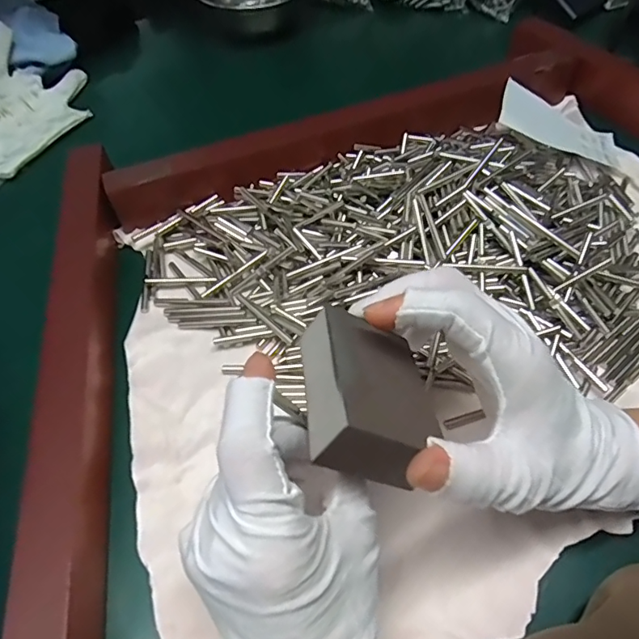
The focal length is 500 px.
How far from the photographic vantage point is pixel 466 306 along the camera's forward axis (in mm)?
199

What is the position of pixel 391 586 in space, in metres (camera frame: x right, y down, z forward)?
(0.034, 0.127, 0.238)

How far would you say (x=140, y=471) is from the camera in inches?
10.78

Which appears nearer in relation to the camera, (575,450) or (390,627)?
(575,450)

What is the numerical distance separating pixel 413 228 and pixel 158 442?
0.20m

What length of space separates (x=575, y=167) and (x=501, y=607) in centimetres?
32.6

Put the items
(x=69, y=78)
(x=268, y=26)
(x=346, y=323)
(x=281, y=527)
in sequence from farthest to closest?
(x=268, y=26) > (x=69, y=78) > (x=346, y=323) > (x=281, y=527)

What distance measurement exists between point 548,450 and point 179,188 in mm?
297

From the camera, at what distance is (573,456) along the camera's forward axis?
20.6 cm

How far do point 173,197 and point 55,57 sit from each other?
237 millimetres

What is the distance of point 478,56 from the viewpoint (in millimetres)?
586

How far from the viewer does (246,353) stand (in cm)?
31.7

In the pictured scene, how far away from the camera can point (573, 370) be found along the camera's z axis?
0.29 meters

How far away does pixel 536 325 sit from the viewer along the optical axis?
0.31 m

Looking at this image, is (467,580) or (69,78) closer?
(467,580)

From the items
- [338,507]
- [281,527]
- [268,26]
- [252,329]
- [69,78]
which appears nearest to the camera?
[281,527]

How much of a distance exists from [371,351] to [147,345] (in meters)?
0.17

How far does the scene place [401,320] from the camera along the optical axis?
202mm

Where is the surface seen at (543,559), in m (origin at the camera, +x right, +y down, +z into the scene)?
(0.108, 0.116, 0.241)

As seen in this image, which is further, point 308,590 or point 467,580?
point 467,580

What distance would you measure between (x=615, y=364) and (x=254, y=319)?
0.722 feet

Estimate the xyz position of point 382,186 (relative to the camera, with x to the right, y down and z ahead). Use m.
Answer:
(0.045, -0.095, 0.356)

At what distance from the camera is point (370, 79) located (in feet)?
2.01
